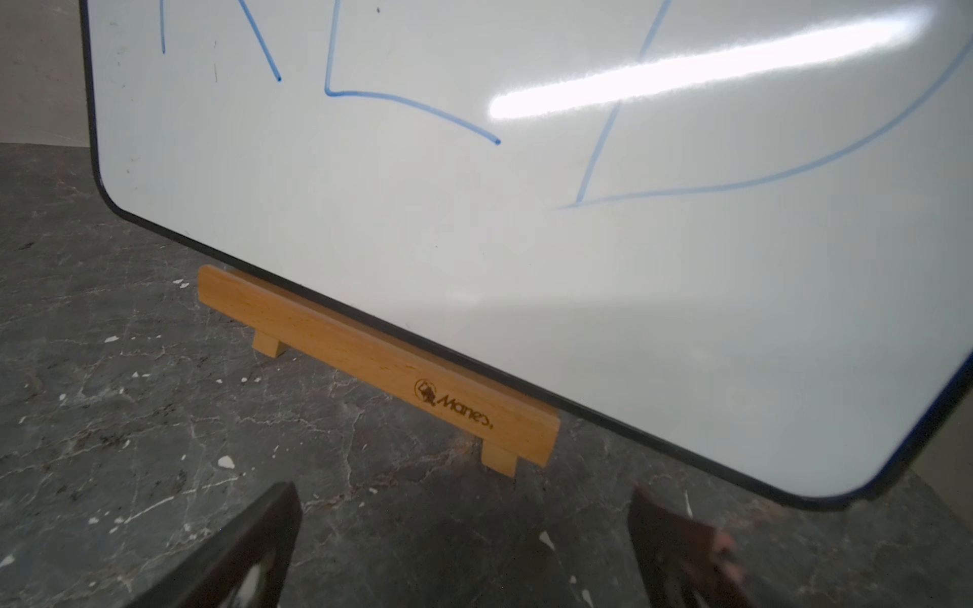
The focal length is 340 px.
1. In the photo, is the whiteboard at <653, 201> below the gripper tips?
No
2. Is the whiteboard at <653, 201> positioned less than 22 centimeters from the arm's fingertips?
Yes
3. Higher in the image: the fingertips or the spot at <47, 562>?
The fingertips
